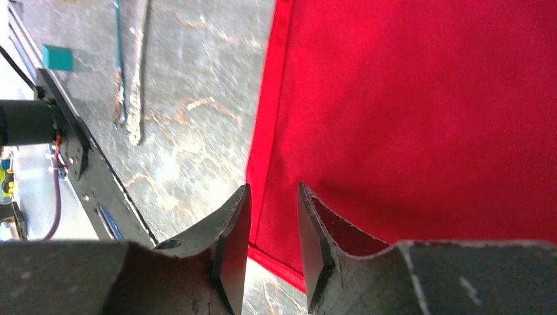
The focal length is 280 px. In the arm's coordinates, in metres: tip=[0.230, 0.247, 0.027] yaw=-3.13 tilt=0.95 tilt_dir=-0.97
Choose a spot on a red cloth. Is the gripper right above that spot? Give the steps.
Red cloth: pixel (406, 113)
Where the gripper would land: (294, 183)
Offset right in the picture ≈ 0.059 m
Offset up in the picture ≈ 0.039 m
Picture right, in the arm's axes = (cos(yaw), sin(yaw)) = (cos(-3.13), sin(-3.13)) = (-1.000, -0.012)
Picture up, in the arm's axes = (-sin(yaw), cos(yaw)) = (0.012, -1.000)
Move = offset right · picture right + offset up · picture up = 0.059 · (-1.000, -0.012) + 0.039 · (0.012, -1.000) = (-0.059, -0.040) m
Target = tip + move = (0.230, 0.247) + (-0.059, -0.040) = (0.171, 0.207) m
Distance to move = √((-0.059)² + (-0.040)²) = 0.071 m
Lined up (within 0.02 m)? 0.071 ≥ 0.02, so no
